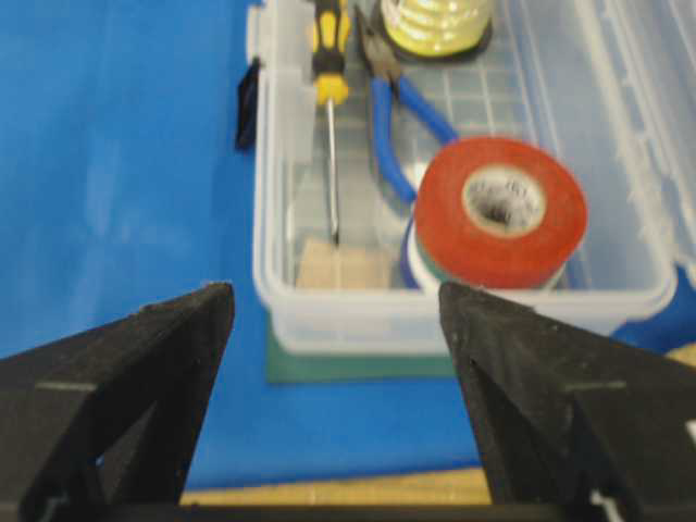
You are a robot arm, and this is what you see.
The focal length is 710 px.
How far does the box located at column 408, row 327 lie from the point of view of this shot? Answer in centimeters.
33 centimeters
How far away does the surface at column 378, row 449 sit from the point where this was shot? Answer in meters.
0.34 meters
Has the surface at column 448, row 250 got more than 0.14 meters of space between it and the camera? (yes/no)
yes
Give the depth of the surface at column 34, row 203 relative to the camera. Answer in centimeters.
40 centimeters
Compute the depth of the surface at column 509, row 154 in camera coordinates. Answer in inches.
13 inches
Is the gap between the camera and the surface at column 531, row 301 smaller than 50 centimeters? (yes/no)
yes
